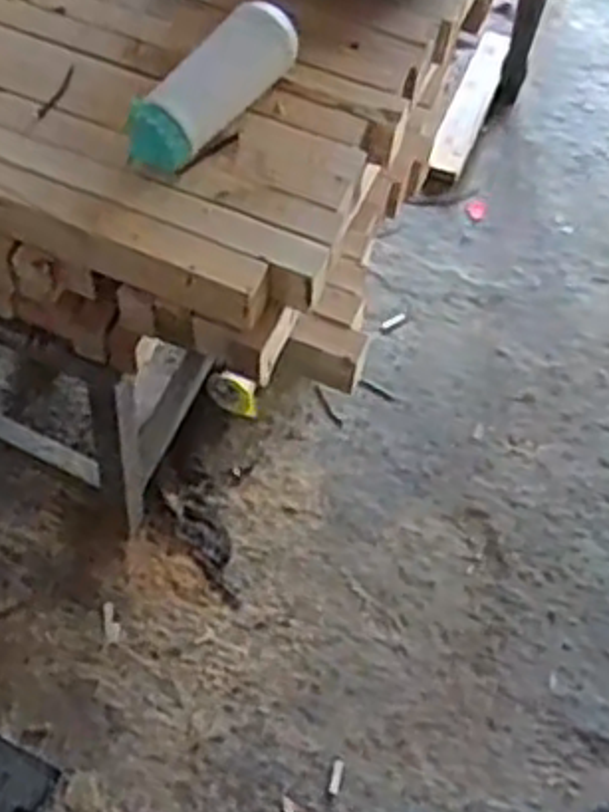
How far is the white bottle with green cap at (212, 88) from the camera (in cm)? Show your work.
Opposite edges: (131, 162), (288, 16)
True span ≈ 19.2 cm
Span in pixels = √((288 - 131)² + (162 - 16)²) = 214 px
Focal length ≈ 1130 px
Depth = focal length · true span / span in pixels = 1130 · 19.2 / 214 = 101.4 cm
